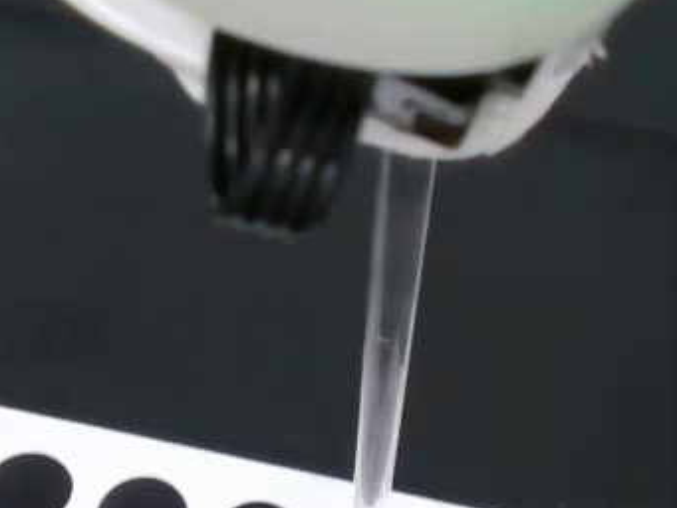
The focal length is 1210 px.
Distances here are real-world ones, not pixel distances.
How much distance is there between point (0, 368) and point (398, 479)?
14.1cm

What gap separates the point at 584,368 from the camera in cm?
43.7

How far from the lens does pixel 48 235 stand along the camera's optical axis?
455 millimetres

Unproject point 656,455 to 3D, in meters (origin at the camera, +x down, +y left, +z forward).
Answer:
(0.070, -0.109, 0.416)

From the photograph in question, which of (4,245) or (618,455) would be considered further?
(4,245)

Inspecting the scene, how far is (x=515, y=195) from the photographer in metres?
0.488

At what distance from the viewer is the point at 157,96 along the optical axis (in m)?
0.506

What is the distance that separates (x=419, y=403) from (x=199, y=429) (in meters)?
0.077

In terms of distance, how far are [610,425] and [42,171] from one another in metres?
0.235

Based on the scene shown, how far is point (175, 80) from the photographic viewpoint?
1.682 ft

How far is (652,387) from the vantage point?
0.434 meters

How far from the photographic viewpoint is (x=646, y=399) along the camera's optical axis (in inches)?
16.94

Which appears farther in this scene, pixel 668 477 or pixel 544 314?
pixel 544 314

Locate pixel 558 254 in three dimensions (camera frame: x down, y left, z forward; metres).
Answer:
(0.000, -0.085, 0.470)

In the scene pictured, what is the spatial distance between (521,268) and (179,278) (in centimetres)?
13.0

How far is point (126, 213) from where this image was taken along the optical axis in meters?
0.465
